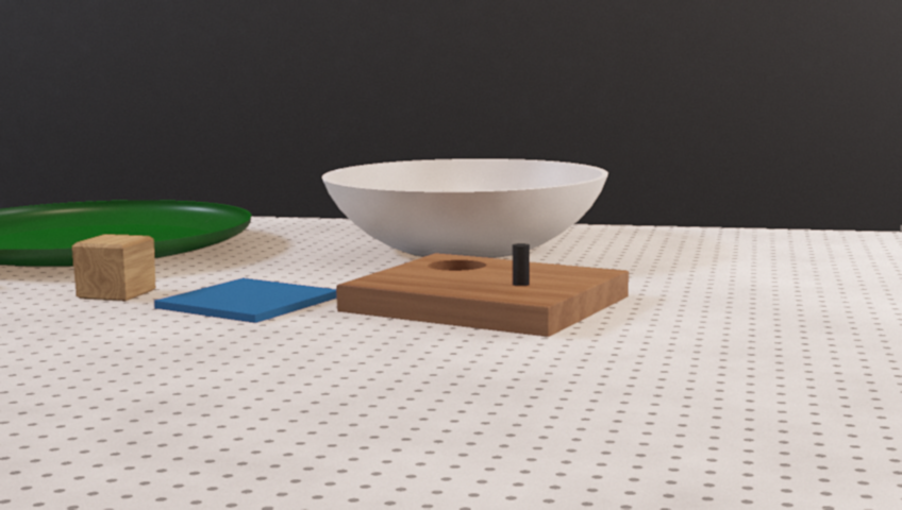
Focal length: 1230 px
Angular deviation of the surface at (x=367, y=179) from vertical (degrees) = 25
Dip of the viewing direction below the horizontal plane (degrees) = 10
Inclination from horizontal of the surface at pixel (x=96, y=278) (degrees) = 90
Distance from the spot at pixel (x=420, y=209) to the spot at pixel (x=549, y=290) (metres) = 0.123
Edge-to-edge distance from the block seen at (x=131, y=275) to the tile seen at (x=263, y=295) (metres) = 0.021
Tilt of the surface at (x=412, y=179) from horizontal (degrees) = 60
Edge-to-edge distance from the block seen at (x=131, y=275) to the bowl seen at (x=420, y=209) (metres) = 0.107
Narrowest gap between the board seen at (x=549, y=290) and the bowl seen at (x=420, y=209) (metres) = 0.020
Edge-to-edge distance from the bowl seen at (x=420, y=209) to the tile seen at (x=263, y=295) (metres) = 0.071
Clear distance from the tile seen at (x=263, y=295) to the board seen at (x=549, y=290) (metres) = 0.016
